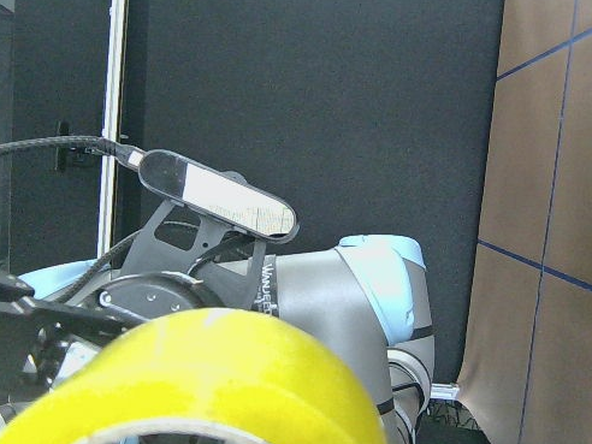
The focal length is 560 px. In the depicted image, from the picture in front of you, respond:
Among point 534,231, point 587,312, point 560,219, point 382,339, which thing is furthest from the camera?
point 534,231

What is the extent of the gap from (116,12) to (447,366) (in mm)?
1184

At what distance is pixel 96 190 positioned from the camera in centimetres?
137.5

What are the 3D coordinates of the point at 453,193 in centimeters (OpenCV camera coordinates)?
(39.6, -7.3, 138.5)

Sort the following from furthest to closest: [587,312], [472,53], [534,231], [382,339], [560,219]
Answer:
[472,53]
[534,231]
[560,219]
[587,312]
[382,339]

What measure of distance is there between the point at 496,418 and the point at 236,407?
117.8 centimetres

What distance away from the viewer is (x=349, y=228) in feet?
4.644

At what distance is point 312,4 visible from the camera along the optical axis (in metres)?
1.351

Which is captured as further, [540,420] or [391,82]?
[391,82]

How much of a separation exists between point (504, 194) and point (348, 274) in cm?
92.8

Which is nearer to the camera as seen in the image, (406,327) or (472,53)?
(406,327)

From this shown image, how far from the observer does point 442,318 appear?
142.0 centimetres

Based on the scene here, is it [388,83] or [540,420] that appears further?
[388,83]

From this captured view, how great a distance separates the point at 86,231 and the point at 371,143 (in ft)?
2.410

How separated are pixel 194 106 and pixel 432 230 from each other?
0.673m

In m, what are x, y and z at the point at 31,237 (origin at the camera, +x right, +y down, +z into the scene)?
(-0.646, 0.038, 1.400)

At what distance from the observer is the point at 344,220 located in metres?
1.414

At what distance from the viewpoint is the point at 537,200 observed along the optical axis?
1.022 m

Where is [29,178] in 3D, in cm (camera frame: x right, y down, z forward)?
(-64.3, -10.5, 138.0)

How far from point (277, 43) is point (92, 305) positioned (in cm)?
117.3

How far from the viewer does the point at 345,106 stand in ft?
4.521

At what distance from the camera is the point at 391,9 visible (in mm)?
1343

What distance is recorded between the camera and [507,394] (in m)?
1.086
